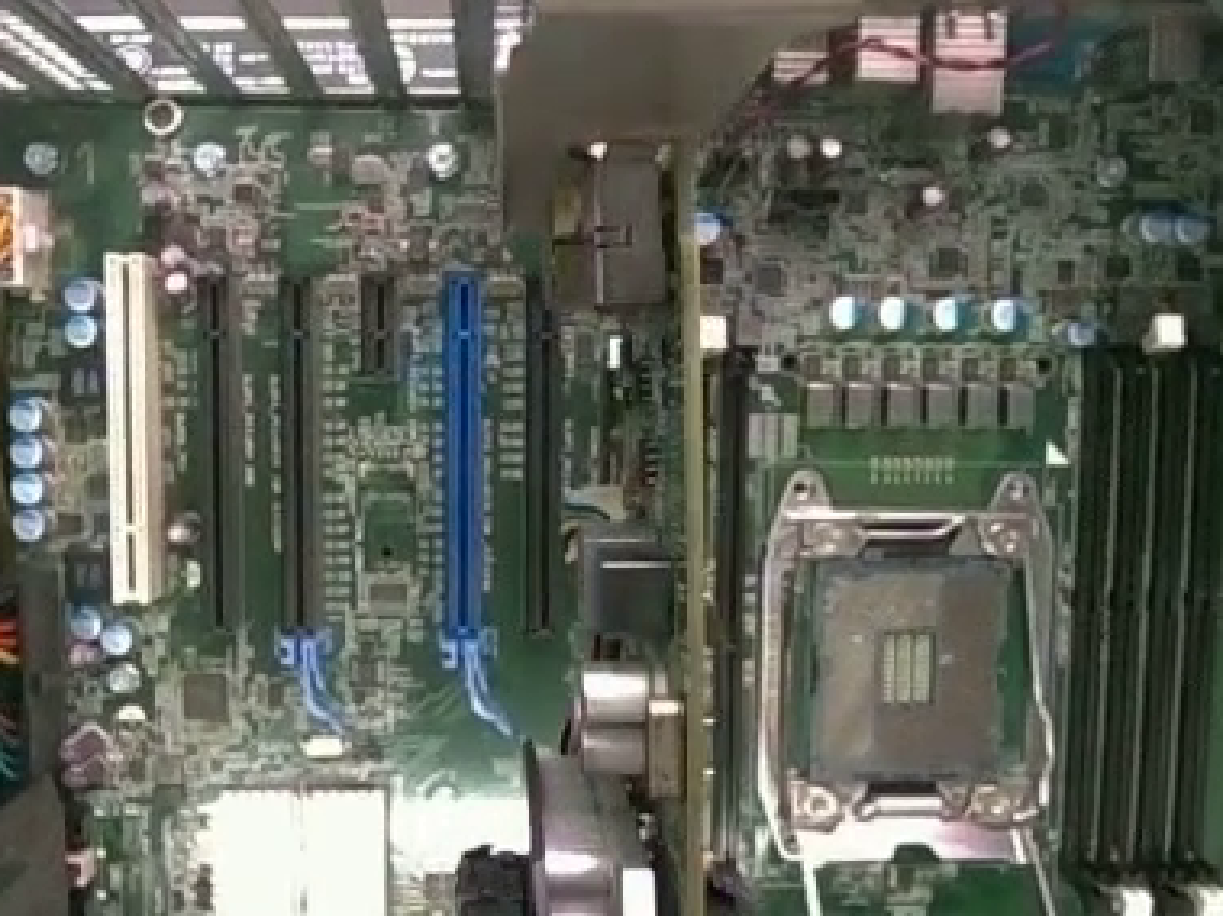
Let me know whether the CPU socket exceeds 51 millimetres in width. yes
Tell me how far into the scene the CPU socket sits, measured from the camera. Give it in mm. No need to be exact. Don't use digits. three hundred thirty millimetres
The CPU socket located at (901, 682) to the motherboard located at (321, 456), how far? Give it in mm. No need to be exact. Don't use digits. one hundred sixty-one millimetres
